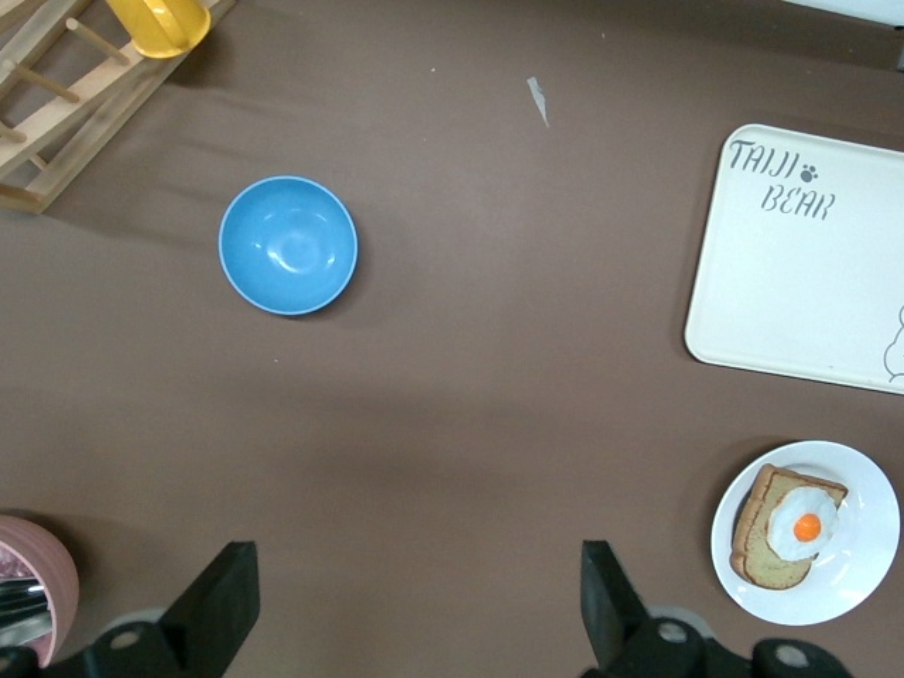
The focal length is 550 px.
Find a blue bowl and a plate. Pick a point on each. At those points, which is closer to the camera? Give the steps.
Blue bowl: at (287, 232), depth ≈ 56.5 cm
Plate: at (849, 568), depth ≈ 63.1 cm
Depths: 56.5 < 63.1
Closer: blue bowl
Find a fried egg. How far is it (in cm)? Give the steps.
Position in the image: (801, 528)
Opposite edges: (774, 551), (829, 496)
Size in pixels = √((829 − 774)² + (551 − 496)²) = 78 px
Physical size ≈ 8.6 cm
Depth = focal length × physical size / size in pixels = 550 × 8.6 / 78 = 60.6 cm
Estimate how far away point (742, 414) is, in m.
0.628
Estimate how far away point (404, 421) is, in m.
0.609
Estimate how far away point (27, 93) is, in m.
0.552
